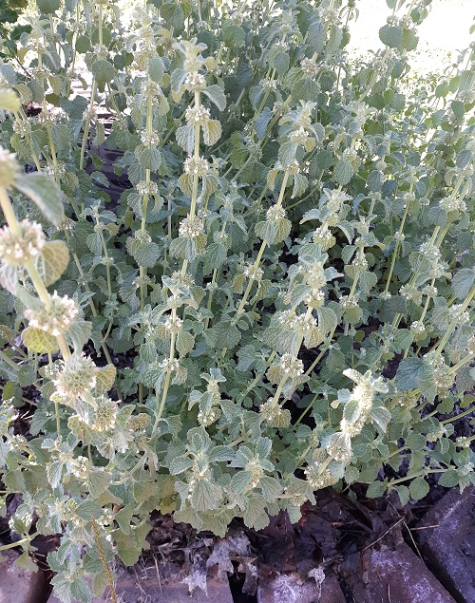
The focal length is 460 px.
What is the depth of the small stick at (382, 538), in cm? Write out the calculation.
Edge pixels: (362, 553), (404, 519)
Physical size ≈ 6.1 cm
Size in pixels = √((404 - 362)² + (553 - 519)²) = 54 px
Depth = focal length × physical size / size in pixels = 460 × 6.1 / 54 = 52.0 cm
